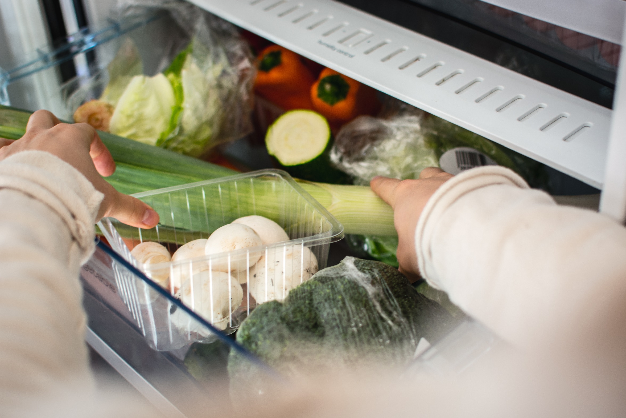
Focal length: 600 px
| the clear plastic punnet major axis length (cm) | 15.7 |
| nearer item, the clear plastic punnet vs the orange bell pepper located at (342, 97) | clear plastic punnet |
| the white button mushroom located at (211, 297) distance from viewpoint (cm) | 39.6 |
| width across the white button mushroom located at (211, 297) (cm) | 5.0 |
| breadth of the clear plastic punnet (cm) | 9.9 |
